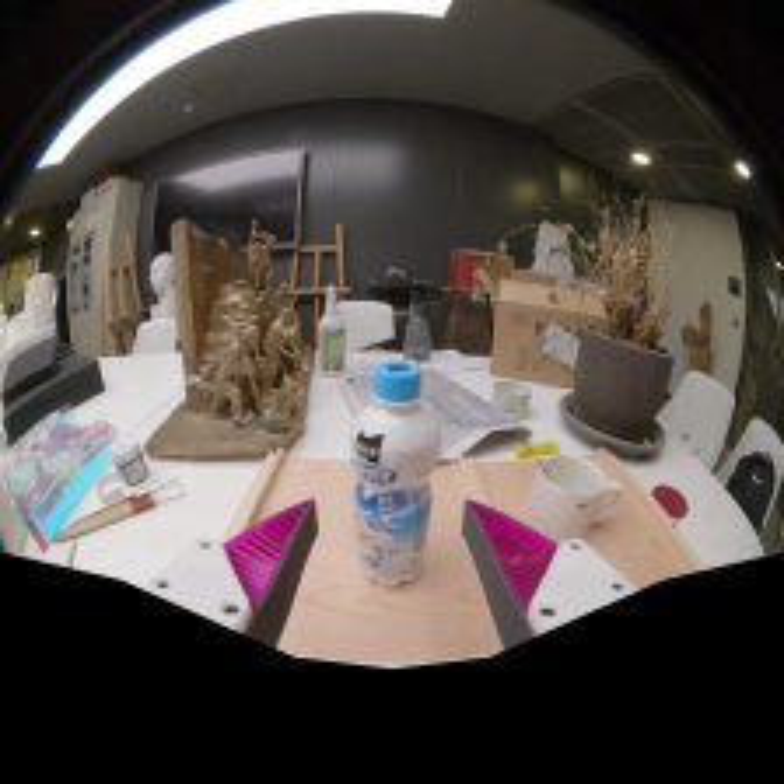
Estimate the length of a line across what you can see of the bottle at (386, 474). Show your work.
Actual span ≈ 4.7 cm
Edge pixels: (358, 474), (428, 474)
Apparent span = 428 − 358 = 70 px
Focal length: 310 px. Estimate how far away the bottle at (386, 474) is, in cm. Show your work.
Depth = focal length × actual span ÷ apparent span = 310 × 4.7 ÷ 70 = 20.8 cm
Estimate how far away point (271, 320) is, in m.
0.579
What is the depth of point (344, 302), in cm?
171.7
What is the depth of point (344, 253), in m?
2.233
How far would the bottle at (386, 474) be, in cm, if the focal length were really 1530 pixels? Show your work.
Depth = focal length × actual span ÷ apparent span = 1530 × 4.7 ÷ 70 = 102.7 cm
